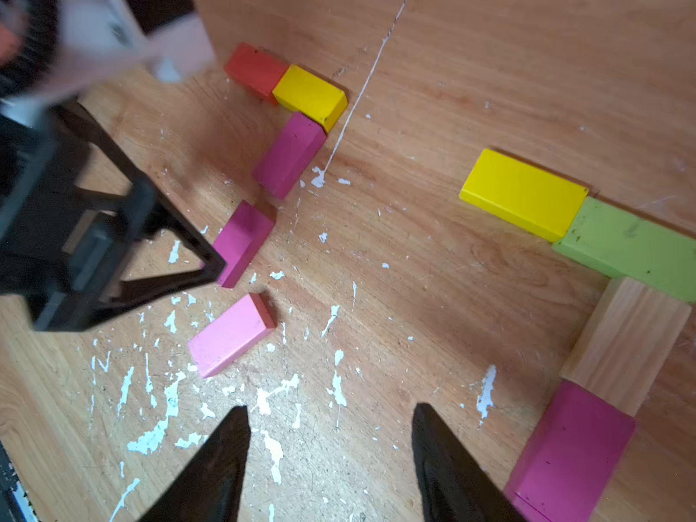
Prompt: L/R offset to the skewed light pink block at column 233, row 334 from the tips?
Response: Left: 7.4 cm

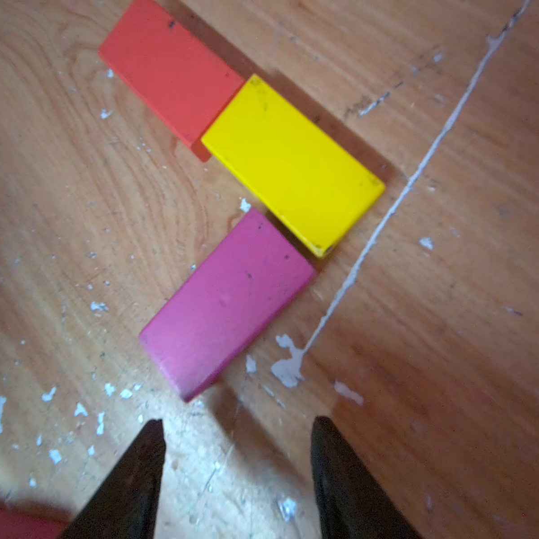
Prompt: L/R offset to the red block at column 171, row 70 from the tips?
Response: Left: 2.7 cm

